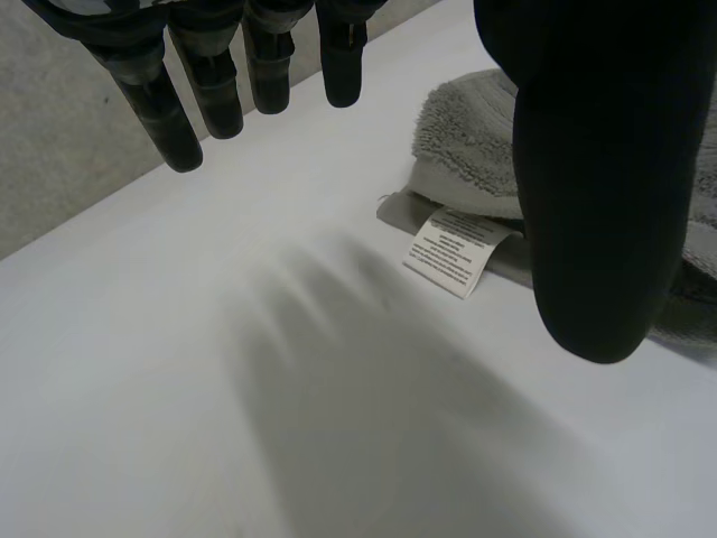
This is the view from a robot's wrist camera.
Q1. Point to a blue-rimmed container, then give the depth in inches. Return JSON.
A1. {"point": null, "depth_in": null}

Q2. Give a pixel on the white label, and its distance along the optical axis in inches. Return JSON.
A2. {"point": [454, 252], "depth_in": 11.6}

